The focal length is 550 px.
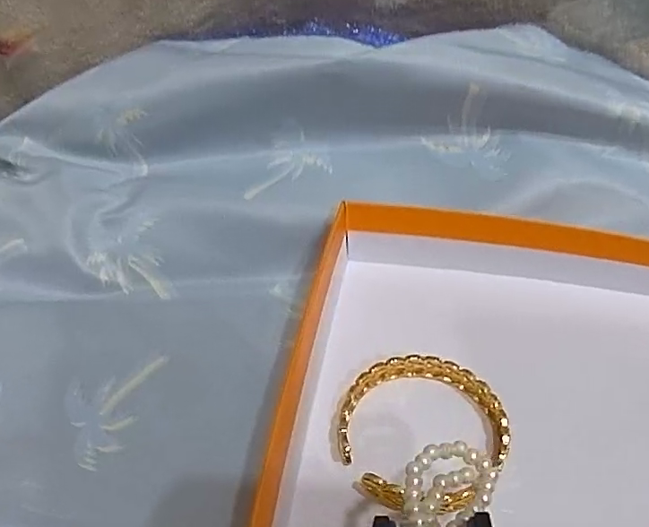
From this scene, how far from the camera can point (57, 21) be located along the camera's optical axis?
0.300 meters

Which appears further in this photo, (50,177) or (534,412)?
(50,177)

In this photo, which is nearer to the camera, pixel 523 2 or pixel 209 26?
pixel 523 2

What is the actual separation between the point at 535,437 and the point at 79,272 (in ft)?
0.710

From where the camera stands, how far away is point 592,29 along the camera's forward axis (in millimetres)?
295

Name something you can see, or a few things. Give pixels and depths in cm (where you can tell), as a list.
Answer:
- orange box (287, 451): 15.4 cm
- gold bangle (422, 387)

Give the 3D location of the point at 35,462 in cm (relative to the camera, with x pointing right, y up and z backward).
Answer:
(-11.2, -6.6, -17.7)

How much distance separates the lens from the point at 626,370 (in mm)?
190

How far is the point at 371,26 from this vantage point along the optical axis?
12.30 inches

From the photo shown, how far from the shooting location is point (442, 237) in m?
0.230

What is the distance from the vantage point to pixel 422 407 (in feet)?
0.602

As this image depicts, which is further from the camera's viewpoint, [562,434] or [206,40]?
[206,40]

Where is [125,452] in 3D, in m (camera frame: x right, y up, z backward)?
(-0.073, -0.063, -0.180)

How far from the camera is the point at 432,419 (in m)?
0.179

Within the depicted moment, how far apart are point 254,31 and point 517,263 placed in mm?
210

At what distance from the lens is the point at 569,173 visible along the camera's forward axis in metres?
0.239

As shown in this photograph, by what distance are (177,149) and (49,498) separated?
0.598ft

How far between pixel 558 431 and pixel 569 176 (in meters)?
0.126
